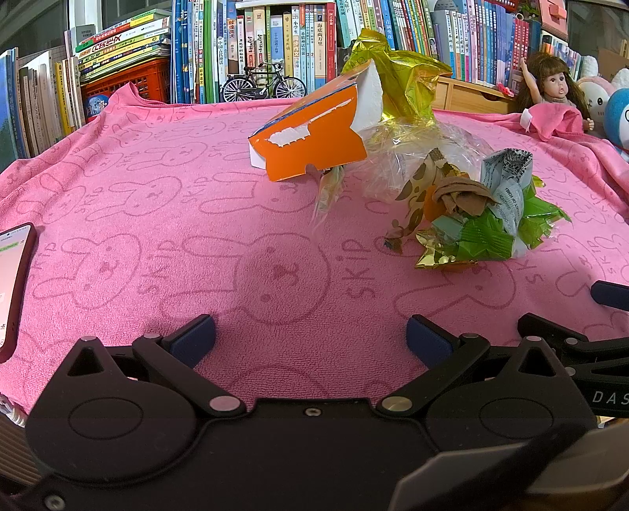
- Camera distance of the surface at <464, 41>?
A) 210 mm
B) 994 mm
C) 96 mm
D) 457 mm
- D
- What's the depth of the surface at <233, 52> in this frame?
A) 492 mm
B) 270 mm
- A
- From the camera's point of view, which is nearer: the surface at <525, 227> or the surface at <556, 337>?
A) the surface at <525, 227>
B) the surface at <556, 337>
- B
